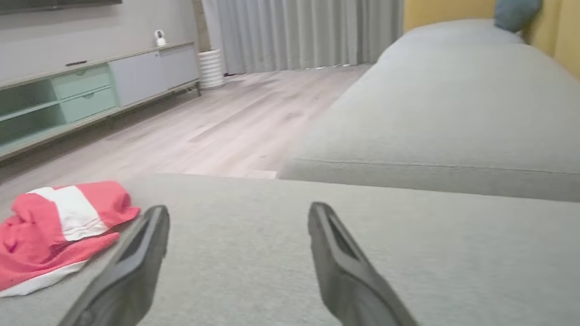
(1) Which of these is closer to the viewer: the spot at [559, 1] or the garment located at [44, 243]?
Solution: the garment located at [44, 243]
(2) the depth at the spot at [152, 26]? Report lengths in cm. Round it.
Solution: approx. 307 cm
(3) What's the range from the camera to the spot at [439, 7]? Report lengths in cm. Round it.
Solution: approx. 255 cm
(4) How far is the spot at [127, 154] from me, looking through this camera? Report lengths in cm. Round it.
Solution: approx. 188 cm
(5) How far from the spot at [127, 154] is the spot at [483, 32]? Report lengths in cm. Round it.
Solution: approx. 187 cm
